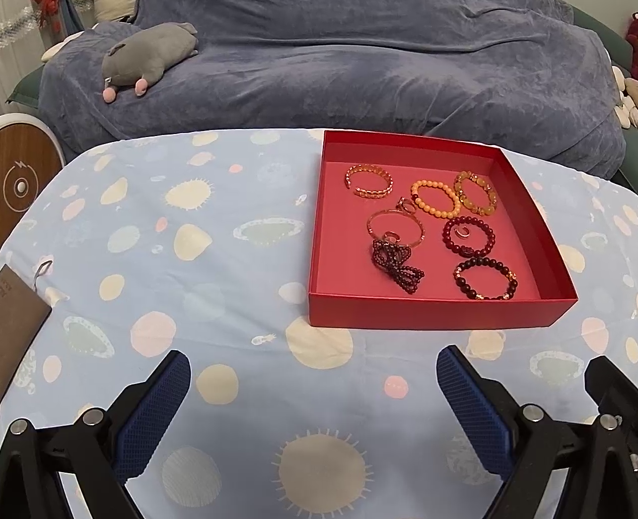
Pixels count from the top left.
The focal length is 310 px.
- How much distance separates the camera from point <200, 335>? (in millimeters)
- 245 millimeters.
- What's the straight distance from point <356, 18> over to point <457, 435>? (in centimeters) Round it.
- 127 centimeters.
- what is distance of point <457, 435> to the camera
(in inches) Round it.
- 8 inches.
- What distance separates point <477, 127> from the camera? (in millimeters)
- 782 millimeters.
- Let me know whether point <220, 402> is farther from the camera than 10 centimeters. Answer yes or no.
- Yes.
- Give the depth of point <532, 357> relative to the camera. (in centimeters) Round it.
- 22 centimeters.
